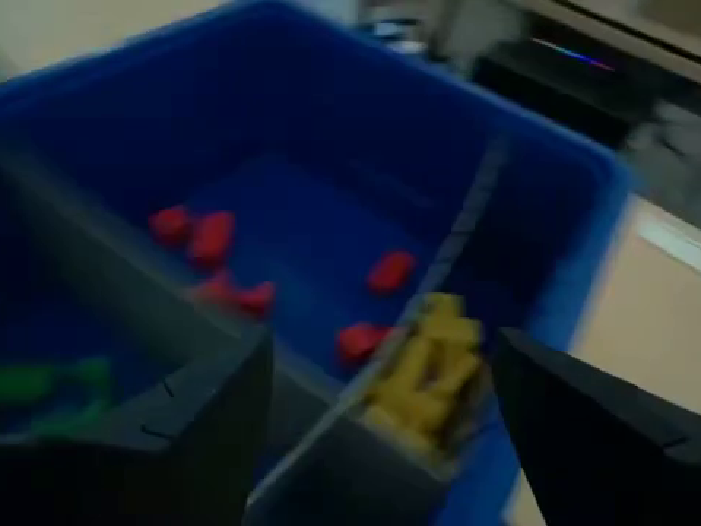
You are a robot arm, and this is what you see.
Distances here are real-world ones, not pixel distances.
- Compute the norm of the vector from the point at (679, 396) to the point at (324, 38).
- 588 millimetres
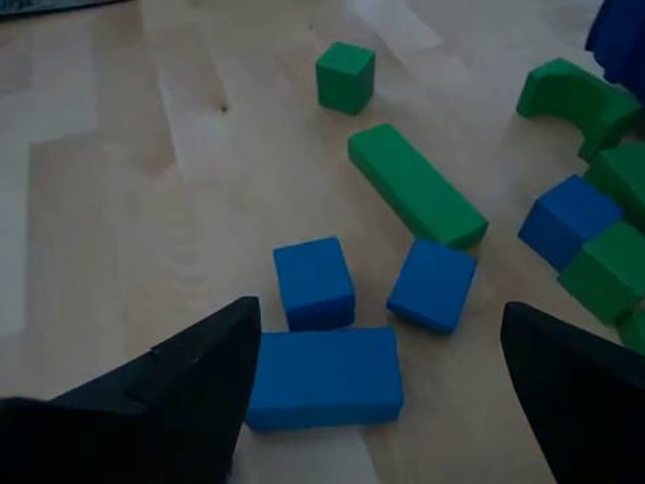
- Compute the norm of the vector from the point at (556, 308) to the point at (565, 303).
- 6 millimetres
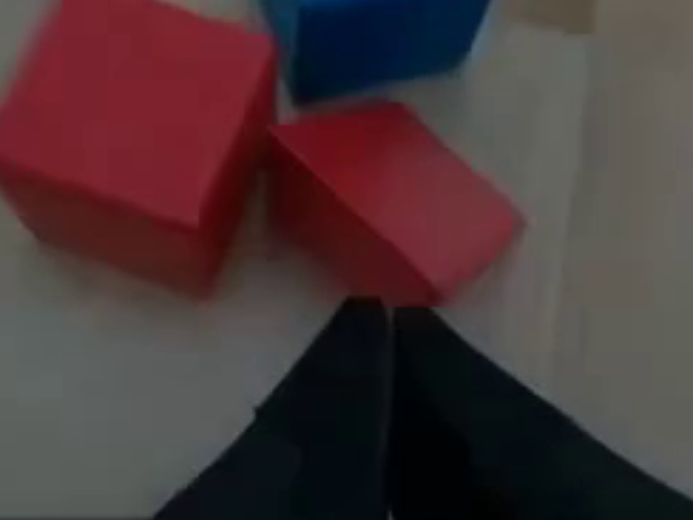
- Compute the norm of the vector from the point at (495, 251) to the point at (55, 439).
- 65 millimetres
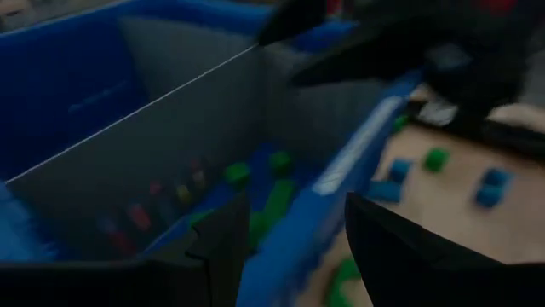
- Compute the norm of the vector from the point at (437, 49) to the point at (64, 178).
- 309 millimetres
